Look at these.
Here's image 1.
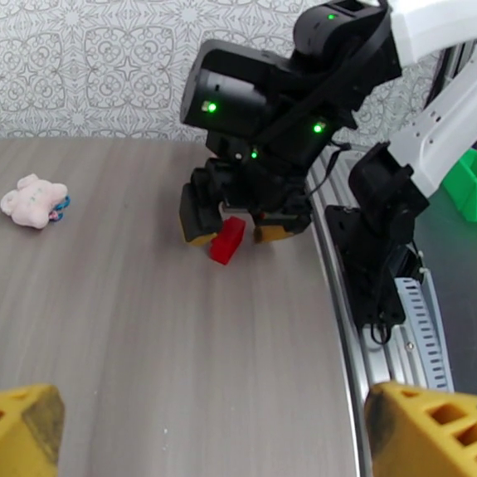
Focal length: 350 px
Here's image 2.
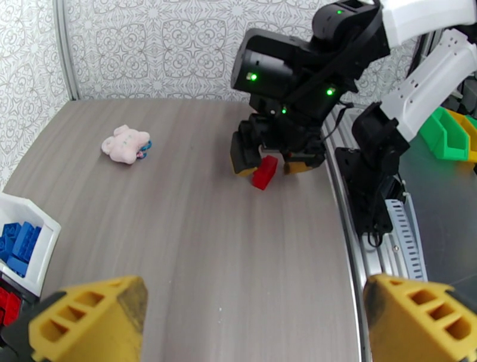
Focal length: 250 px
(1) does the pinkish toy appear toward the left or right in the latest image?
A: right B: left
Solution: B
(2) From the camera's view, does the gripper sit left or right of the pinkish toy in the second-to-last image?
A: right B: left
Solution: A
